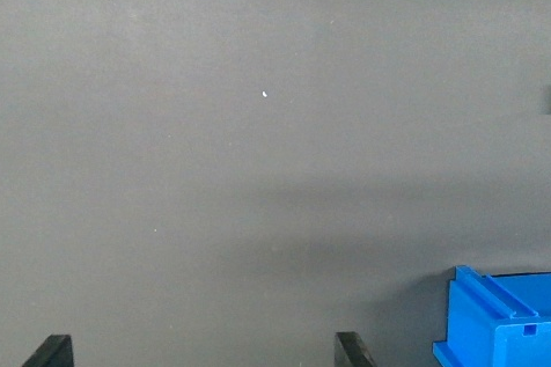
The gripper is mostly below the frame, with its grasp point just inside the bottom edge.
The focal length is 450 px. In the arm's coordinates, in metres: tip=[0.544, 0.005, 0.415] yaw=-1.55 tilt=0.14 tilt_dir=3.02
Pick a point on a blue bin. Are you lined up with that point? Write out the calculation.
Blue bin: pixel (504, 328)
Where the gripper would land: (232, 167)
Offset right in the picture ~ 0.291 m
Offset up in the picture ~ -0.155 m
Picture right, in the arm's axes = (cos(yaw), sin(yaw)) = (cos(-1.55), sin(-1.55)) = (0.021, -1.000)
Picture up, in the arm's axes = (-sin(yaw), cos(yaw)) = (1.000, 0.021)
Move = offset right * picture right + offset up * picture up = 0.291 * (0.021, -1.000) + (-0.155) * (1.000, 0.021) = (-0.149, -0.294) m
Target = tip + move = (0.544, 0.005) + (-0.149, -0.294) = (0.395, -0.289) m
Distance to move = sqrt((-0.149)**2 + (-0.294)**2) = 0.330 m
Lined up (within 0.02 m)? 0.330 >= 0.02, so no
